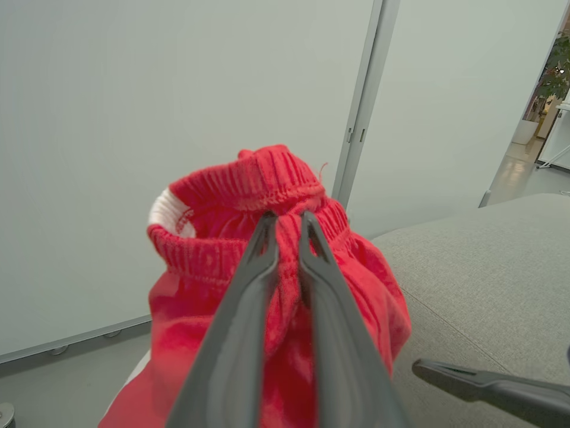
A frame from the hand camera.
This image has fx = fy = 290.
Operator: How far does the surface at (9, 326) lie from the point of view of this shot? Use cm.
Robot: 48.4
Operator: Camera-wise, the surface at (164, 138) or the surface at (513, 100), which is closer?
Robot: surface at (164, 138)
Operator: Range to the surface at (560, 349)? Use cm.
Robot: 35.5
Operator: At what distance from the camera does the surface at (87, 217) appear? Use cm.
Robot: 47.8
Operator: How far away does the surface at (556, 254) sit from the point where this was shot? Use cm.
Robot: 54.6
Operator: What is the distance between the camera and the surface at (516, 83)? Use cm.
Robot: 105.7
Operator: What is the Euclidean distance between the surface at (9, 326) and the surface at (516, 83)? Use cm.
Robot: 162.5
